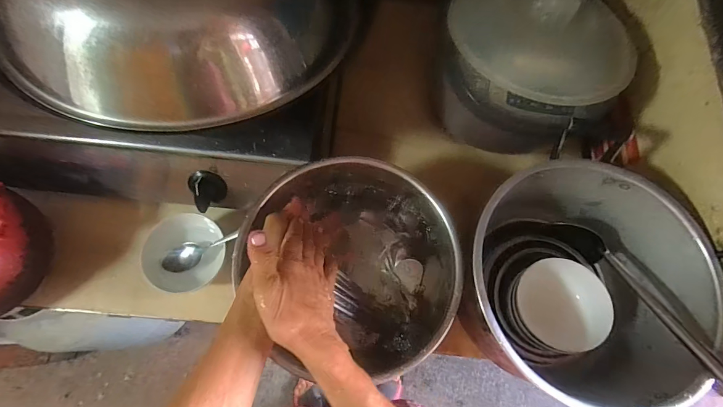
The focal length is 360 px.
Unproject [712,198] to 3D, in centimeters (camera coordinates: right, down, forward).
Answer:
(42.3, -0.6, 43.0)

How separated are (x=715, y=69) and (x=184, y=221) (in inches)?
28.87

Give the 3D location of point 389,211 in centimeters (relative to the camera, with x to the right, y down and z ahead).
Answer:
(3.9, 1.2, 49.4)

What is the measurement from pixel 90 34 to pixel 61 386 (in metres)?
1.237

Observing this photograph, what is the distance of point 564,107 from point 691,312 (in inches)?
10.97

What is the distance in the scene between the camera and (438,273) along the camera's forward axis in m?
0.460

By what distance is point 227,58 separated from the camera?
407mm

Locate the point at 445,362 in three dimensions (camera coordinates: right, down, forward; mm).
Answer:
(288, 548, 1230)

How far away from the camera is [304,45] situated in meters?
0.436

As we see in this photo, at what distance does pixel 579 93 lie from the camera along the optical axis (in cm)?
43.8

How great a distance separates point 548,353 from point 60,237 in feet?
2.391

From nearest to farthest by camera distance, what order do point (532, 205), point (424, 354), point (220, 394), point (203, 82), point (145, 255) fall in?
point (220, 394)
point (424, 354)
point (203, 82)
point (145, 255)
point (532, 205)

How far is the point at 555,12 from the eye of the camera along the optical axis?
0.447 m

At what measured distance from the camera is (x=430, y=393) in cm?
119.5

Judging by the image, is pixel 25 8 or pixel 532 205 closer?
pixel 25 8

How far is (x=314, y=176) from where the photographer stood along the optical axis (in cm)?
47.1

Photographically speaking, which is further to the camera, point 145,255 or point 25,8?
point 145,255

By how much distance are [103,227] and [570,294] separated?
75.3 cm

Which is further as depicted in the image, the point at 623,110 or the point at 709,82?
the point at 623,110

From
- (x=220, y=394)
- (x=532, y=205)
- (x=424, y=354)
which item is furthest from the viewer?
(x=532, y=205)

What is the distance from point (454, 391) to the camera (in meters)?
1.209

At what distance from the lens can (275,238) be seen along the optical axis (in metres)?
0.378

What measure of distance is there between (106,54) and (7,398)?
1325mm
